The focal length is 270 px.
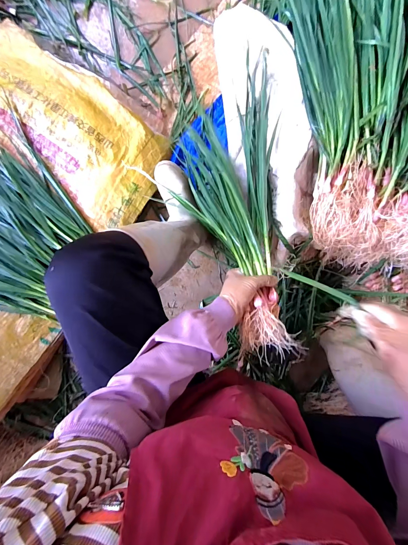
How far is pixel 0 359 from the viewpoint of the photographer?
0.662 m

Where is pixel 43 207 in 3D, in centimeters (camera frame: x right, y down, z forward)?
(-41.1, -16.7, 67.9)

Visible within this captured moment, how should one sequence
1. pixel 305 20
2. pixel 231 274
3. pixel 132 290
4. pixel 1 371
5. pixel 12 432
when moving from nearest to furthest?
pixel 132 290
pixel 231 274
pixel 305 20
pixel 1 371
pixel 12 432

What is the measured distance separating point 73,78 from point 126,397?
30.62 inches

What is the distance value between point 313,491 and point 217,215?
444 mm

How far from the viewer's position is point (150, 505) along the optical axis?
0.184m

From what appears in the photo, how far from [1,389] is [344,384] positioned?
0.814 meters

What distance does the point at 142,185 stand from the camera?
69.5 centimetres

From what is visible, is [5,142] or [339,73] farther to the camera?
[5,142]

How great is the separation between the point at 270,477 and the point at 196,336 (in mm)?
184

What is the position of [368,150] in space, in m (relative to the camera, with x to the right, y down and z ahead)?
(0.309, -0.228, 0.499)

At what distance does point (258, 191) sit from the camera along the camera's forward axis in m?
0.536

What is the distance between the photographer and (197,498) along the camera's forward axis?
0.197 meters

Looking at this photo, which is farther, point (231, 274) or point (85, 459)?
point (231, 274)

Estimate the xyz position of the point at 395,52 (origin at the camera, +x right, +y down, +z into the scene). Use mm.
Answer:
(343, -394, 475)

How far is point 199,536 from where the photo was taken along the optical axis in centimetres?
17.4

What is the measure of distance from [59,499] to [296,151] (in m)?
0.593

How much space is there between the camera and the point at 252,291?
44.0 centimetres

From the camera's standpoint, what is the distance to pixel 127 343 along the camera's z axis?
1.193 ft

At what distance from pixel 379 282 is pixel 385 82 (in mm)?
436

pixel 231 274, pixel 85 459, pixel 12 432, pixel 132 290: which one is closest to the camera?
pixel 85 459

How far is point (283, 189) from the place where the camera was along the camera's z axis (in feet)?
1.737
